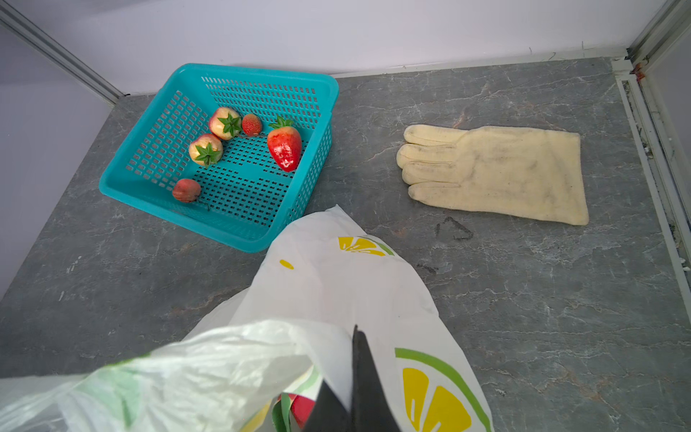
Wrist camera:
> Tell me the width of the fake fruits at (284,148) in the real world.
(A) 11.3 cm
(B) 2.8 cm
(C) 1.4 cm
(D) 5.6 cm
(D) 5.6 cm
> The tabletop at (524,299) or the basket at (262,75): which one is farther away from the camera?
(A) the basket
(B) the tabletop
(A) the basket
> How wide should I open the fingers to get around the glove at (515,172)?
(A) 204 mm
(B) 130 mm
(B) 130 mm
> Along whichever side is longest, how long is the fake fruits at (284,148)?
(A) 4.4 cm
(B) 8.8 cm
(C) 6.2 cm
(B) 8.8 cm
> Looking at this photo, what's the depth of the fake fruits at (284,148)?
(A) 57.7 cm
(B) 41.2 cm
(B) 41.2 cm
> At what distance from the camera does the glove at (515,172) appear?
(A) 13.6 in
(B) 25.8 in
(A) 13.6 in
